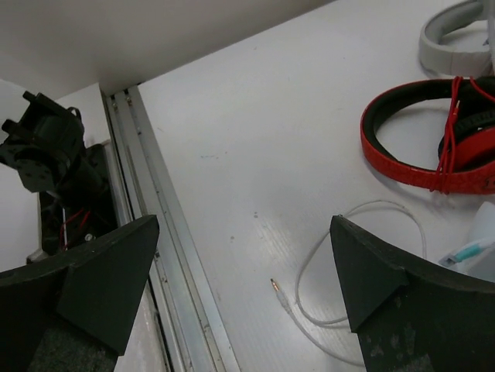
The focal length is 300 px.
Prompt: If the camera had to face the red headphones squarely, which way would it rotate, right or left?
Response: Right.

Prompt: Relative to the red headphones, is steering to the right a move toward or away from it?
Response: Toward.

